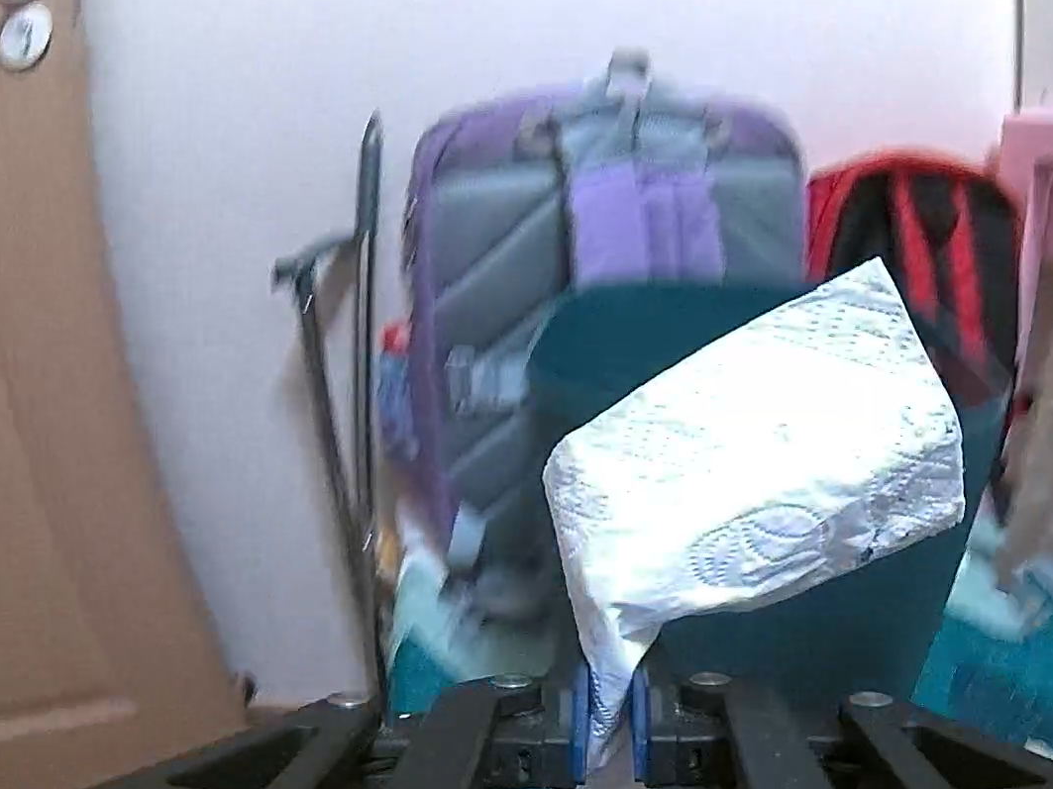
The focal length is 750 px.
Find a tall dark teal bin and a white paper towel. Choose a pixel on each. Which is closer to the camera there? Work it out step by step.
Tall dark teal bin: pixel (865, 628), depth ≈ 32.5 cm
White paper towel: pixel (799, 448), depth ≈ 11.7 cm
Comparison: 11.7 < 32.5
Closer: white paper towel
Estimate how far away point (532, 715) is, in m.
0.105
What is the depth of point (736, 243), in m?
0.539
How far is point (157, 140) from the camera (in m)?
0.588
